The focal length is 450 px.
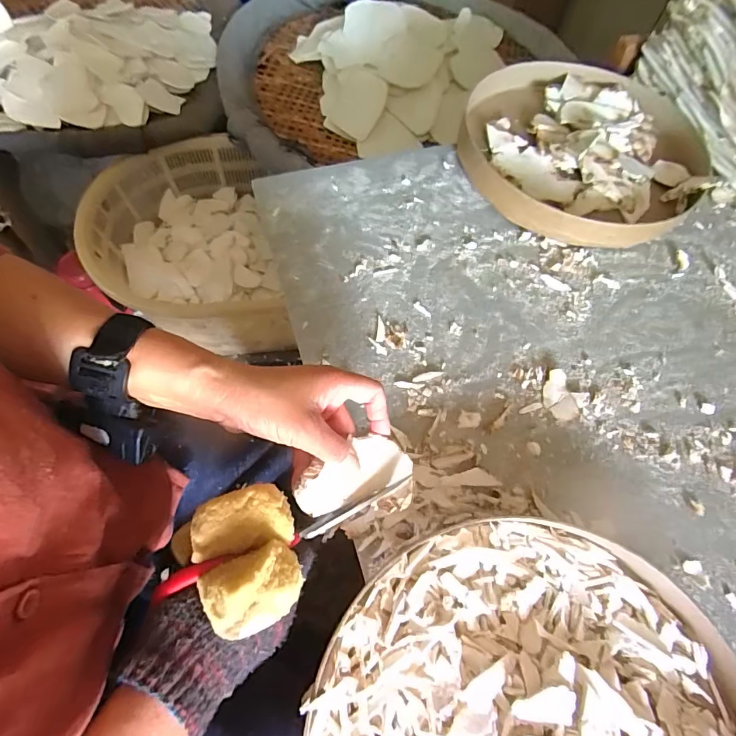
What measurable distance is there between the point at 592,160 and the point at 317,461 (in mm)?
476

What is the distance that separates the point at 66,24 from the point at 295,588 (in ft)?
4.05

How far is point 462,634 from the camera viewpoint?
329 mm

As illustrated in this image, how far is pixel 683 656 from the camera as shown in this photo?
32.8cm

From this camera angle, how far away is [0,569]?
0.20 metres

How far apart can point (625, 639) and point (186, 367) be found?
369 millimetres

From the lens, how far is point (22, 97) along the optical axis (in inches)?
34.48

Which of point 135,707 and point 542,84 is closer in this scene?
point 135,707

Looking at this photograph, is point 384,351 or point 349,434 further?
point 384,351

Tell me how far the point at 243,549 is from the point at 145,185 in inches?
38.27

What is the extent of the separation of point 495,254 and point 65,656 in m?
0.49

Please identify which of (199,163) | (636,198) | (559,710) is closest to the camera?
(559,710)

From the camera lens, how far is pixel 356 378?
0.34 metres

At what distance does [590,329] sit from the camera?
0.47m

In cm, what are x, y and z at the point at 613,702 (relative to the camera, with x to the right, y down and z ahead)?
(16.5, 22.5, 30.0)

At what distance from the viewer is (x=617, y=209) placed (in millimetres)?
516

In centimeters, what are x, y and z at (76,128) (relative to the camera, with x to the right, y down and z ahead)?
(-57.8, -47.4, 88.3)

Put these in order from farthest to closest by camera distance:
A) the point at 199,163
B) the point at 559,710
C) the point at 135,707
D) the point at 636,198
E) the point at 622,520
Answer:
the point at 199,163 > the point at 636,198 > the point at 622,520 > the point at 559,710 > the point at 135,707

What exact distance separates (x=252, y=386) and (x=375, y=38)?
1099mm

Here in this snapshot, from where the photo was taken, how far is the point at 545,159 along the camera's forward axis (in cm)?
53.9

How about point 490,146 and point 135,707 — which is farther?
point 490,146

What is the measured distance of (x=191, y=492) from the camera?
42.5 cm

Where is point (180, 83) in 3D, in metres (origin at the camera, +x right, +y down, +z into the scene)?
(-0.431, -0.654, 1.027)
